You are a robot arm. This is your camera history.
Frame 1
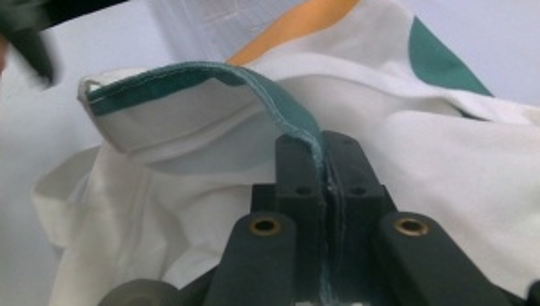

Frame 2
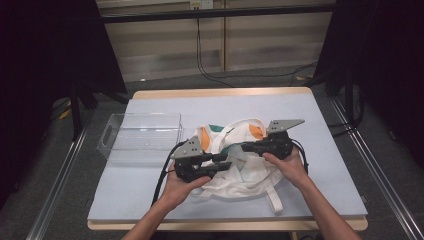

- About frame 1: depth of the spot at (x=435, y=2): 35.2 cm
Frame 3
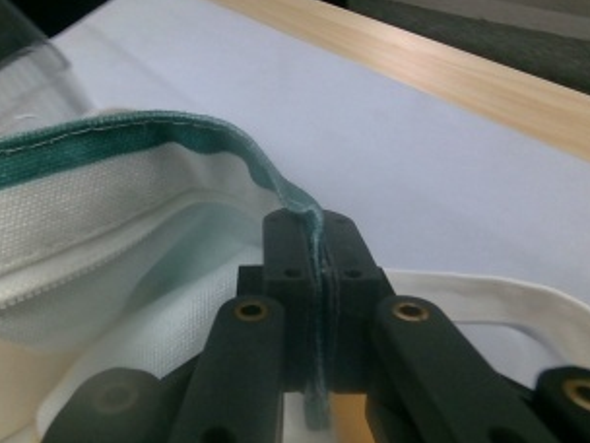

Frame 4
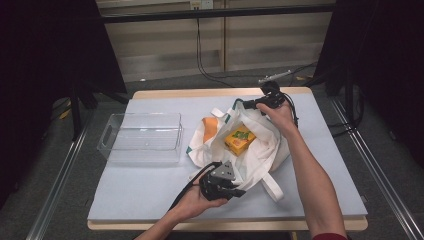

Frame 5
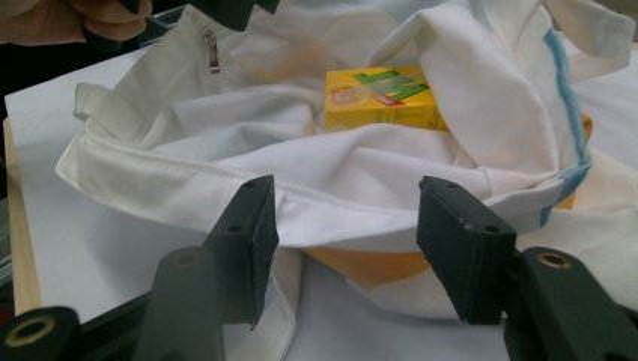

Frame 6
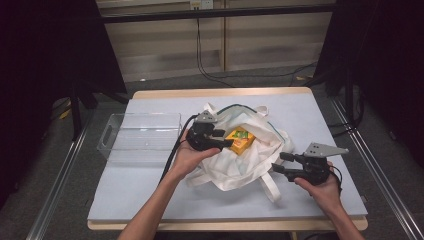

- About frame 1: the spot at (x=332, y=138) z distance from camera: 11.1 cm
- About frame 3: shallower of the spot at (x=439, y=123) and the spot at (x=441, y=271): The spot at (x=441, y=271)
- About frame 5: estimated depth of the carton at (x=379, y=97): 22.3 cm
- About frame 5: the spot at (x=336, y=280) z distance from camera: 18.3 cm
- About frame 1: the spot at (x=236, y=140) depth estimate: 16.1 cm
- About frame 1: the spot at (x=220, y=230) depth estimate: 18.0 cm
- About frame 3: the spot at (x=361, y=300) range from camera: 7.9 cm
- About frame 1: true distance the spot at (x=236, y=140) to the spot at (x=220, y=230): 4.6 cm
